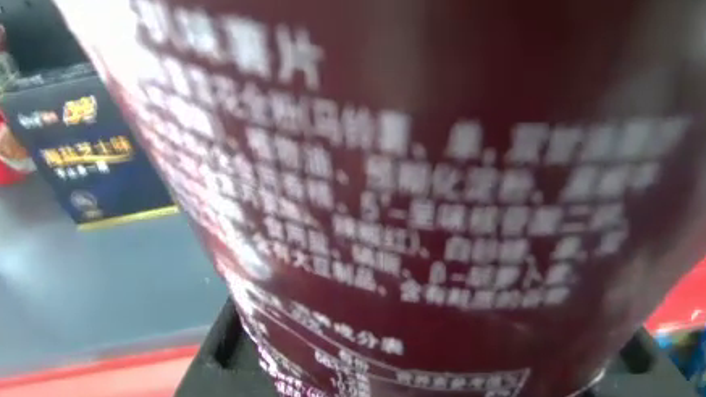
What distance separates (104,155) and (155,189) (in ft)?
0.13

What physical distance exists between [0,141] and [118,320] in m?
0.22

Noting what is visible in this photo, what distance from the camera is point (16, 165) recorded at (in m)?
0.42

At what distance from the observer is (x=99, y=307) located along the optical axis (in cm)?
30.3

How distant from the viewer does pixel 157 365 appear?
0.901 feet

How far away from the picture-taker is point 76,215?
36.7 cm

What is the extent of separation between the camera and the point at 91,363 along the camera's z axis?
27.8 cm

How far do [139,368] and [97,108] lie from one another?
16.0cm

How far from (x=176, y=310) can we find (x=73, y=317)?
0.06 meters

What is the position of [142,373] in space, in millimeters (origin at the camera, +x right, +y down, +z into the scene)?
(-111, 93, 276)

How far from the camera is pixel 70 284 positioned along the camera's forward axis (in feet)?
1.05

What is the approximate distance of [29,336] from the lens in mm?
295

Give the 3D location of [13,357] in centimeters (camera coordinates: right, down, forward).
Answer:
(-18.5, 8.7, 28.6)

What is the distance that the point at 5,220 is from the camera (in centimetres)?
37.5

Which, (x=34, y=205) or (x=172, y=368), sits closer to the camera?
(x=172, y=368)
